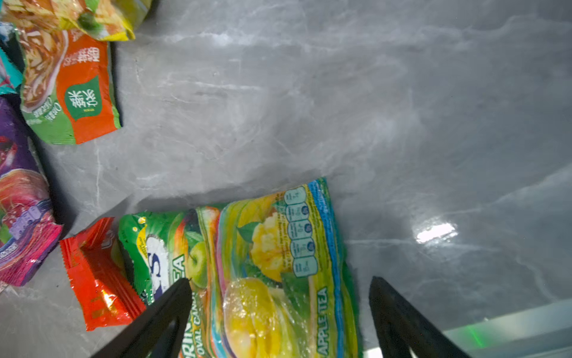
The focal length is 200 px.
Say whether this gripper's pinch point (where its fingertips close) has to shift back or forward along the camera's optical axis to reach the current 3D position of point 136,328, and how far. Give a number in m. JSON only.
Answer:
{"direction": "back", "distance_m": 0.029}

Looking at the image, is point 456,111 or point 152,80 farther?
point 152,80

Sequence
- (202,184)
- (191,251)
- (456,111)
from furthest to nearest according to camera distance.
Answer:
(202,184) > (191,251) > (456,111)

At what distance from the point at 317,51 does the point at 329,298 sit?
0.415 feet

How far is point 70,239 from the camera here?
7.64 inches

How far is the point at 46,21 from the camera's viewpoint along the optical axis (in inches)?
5.65

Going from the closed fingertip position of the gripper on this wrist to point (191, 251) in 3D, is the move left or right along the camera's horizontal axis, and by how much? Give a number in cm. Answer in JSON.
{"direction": "left", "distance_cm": 5.2}

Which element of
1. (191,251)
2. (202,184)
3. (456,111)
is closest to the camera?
(456,111)

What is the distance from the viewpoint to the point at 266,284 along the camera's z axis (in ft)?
0.334

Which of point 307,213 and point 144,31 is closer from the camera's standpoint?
point 307,213

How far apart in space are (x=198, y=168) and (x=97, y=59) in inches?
4.81

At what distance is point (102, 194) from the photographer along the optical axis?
0.608 feet

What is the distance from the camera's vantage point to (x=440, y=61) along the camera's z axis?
99 millimetres

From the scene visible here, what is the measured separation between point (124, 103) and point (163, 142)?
0.176ft

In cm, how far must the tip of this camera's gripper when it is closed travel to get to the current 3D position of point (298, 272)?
1.3

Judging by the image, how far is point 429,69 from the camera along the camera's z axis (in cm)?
10.0

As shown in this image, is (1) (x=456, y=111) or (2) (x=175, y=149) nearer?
(1) (x=456, y=111)

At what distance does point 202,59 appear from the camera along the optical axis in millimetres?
144

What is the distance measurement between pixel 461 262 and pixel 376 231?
0.129 ft

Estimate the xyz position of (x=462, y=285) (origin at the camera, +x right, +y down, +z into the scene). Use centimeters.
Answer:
(9.1, 5.2, 9.9)

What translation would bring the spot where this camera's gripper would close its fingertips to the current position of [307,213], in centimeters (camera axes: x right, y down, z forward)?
(1.6, -3.1, 1.0)

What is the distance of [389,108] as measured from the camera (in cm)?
10.7

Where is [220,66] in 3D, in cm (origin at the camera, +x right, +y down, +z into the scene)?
(-4.0, -7.0, 13.9)

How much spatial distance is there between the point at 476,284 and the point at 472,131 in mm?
69

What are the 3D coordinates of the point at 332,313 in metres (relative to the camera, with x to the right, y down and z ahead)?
(0.027, 0.065, 0.100)

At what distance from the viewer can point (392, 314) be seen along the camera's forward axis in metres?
0.076

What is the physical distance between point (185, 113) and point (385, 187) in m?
0.143
